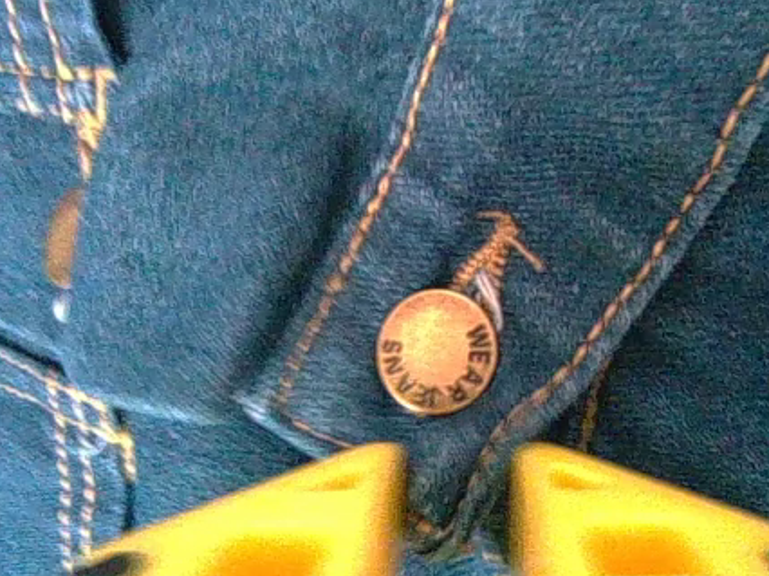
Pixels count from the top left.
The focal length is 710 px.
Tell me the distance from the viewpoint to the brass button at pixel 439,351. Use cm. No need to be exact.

9

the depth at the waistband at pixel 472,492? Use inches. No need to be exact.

3

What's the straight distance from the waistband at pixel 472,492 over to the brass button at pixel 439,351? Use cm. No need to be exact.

2

